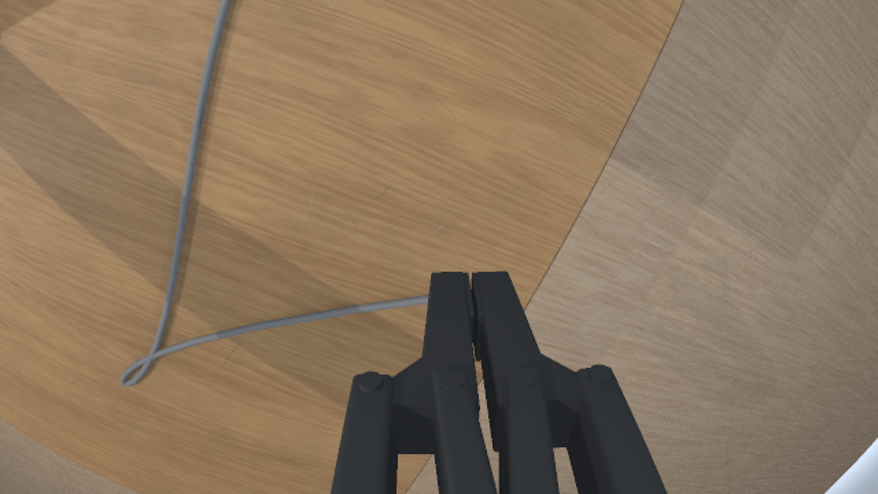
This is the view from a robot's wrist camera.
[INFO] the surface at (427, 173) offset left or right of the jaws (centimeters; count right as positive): -1.2
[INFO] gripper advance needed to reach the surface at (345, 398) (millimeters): 74
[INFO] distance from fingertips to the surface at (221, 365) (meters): 0.177
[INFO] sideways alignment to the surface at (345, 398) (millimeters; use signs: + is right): -61
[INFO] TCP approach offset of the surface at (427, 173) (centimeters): 7.5
